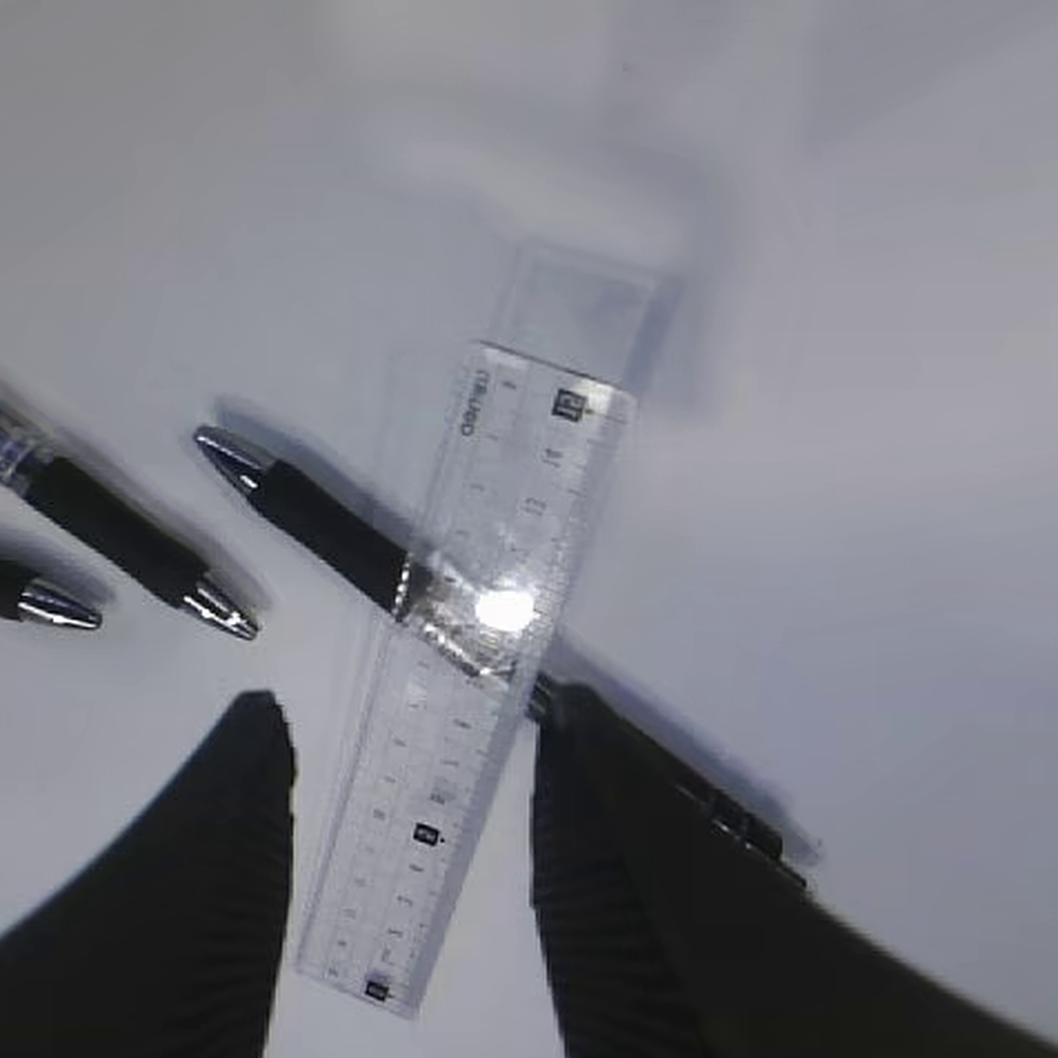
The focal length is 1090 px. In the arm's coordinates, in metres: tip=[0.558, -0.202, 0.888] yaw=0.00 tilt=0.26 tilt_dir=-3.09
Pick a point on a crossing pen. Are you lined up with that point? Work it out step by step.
Crossing pen: at (332, 523)
Where the gripper would land: (506, 459)
Offset right in the picture: about -0.033 m
Offset up in the picture: about -0.019 m
Picture right, in the arm's axes = (cos(yaw), sin(yaw)) = (cos(0.00), sin(0.00)) = (1.000, 0.000)
Picture up, in the arm's axes = (-sin(yaw), cos(yaw)) = (0.000, 1.000)
Move = offset right * picture right + offset up * picture up = -0.033 * (1.000, 0.000) + (-0.019) * (0.000, 1.000) = (-0.033, -0.019) m
Goal = tip + move = (0.558, -0.202) + (-0.033, -0.019) = (0.525, -0.221) m
Length of the move = sqrt((-0.033)^2 + (-0.019)^2) = 0.038 m
Lined up (within 0.02 m)? 0.038 >= 0.02, so no
